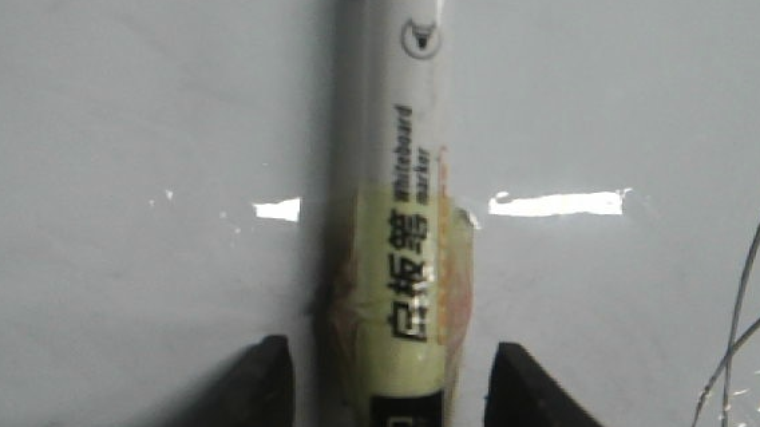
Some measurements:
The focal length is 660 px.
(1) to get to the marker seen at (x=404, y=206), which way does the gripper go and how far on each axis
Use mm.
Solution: 2 mm right, 36 mm up and 5 mm back to get there.
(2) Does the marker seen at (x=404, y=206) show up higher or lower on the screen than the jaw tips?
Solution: The marker seen at (x=404, y=206) is higher in the image.
